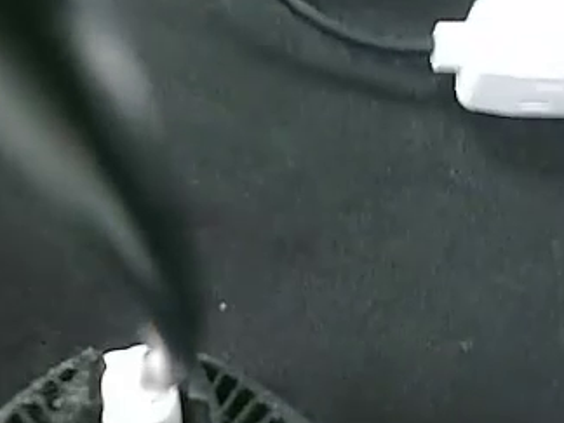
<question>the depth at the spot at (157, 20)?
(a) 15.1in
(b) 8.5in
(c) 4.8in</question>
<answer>(b)</answer>
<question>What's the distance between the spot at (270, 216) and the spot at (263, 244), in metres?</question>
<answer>0.008m</answer>
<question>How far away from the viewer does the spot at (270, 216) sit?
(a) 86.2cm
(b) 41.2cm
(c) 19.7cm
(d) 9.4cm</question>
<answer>(c)</answer>
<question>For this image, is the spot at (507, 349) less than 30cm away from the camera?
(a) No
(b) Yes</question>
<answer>(b)</answer>
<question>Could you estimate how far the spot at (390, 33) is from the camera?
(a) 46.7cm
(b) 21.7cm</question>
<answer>(b)</answer>
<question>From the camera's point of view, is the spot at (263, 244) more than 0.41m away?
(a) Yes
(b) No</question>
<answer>(b)</answer>
